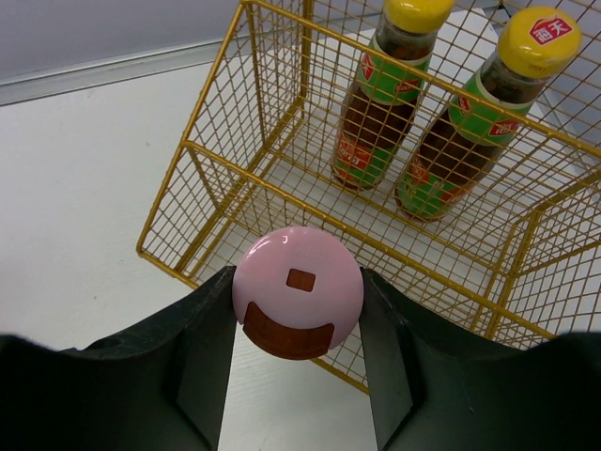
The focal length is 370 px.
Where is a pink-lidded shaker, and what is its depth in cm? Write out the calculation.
Location: (300, 282)
Edge pixels: (298, 226), (298, 359)
Size in pixels = 359 - 226 = 133 px
Actual size ≈ 4.7 cm
Distance from the camera = focal length * actual size / size in pixels = 370 * 4.7 / 133 = 13.1 cm
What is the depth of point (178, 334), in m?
0.08
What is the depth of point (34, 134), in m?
0.40
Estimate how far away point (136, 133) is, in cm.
40.2
